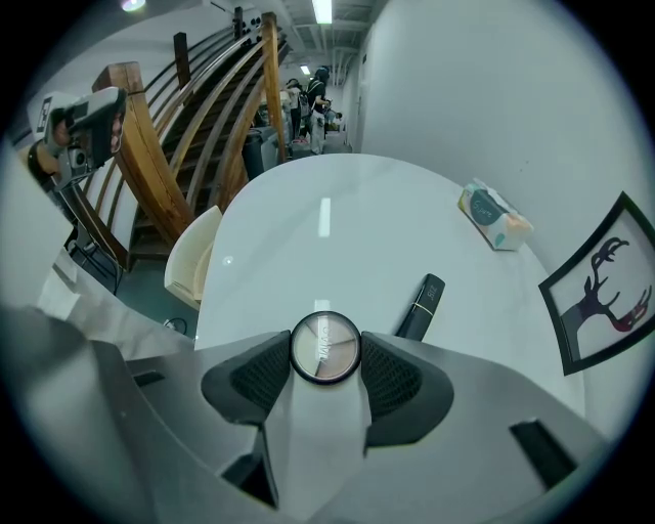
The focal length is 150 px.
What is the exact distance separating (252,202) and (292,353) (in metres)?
0.233

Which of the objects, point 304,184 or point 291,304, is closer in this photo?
point 291,304

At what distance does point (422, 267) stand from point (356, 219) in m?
0.102

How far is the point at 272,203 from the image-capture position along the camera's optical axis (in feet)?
0.752

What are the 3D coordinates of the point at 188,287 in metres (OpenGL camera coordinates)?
(-0.291, -0.060, -0.257)

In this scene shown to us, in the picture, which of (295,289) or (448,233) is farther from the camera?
(448,233)

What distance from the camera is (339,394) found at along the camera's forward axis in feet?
0.283

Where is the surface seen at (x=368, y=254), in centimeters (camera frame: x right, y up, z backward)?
(4.5, 0.5, -16.5)

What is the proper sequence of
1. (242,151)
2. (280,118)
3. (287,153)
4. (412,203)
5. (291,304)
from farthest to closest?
1. (287,153)
2. (280,118)
3. (242,151)
4. (412,203)
5. (291,304)

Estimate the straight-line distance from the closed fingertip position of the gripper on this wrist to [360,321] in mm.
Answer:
37

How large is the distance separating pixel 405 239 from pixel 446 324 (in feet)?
0.352

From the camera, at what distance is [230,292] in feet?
0.442

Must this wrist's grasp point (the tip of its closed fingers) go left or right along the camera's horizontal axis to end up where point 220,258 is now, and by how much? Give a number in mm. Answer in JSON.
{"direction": "left", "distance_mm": 119}

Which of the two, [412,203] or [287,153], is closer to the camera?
[412,203]

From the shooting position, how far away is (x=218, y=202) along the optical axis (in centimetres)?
103.8

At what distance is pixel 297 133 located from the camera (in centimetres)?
236.6

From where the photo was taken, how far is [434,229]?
7.66 inches

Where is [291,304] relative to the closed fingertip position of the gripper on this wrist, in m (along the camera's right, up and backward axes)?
(-0.025, 0.013, -0.023)

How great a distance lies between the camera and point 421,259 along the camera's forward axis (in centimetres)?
16.1

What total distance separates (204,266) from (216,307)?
28.4 centimetres

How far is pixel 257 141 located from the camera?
130.8 cm

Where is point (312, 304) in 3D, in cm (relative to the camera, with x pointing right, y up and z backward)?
(-1.3, -4.0, -13.0)

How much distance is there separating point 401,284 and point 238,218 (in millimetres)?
229

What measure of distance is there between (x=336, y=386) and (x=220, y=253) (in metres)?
0.182

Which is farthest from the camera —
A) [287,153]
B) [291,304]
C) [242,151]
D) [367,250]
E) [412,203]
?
[287,153]

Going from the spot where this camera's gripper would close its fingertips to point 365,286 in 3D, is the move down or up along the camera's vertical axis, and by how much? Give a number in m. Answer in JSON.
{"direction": "up", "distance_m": 0.027}

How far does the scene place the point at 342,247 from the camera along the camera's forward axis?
17.1 centimetres
